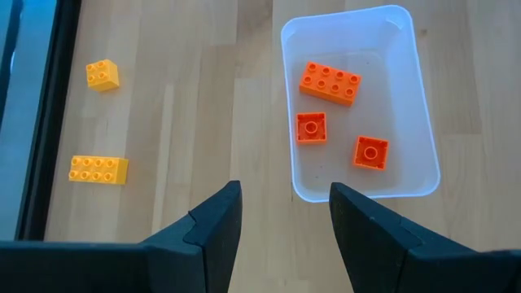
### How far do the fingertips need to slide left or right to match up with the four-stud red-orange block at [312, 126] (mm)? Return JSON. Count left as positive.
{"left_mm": -46}

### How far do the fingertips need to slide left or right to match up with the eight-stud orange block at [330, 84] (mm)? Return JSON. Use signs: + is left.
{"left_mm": -67}

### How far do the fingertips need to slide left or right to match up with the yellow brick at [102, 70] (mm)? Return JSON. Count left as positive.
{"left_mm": 224}

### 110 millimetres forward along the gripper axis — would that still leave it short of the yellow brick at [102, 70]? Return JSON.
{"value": true}

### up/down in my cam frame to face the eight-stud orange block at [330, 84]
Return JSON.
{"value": "up"}

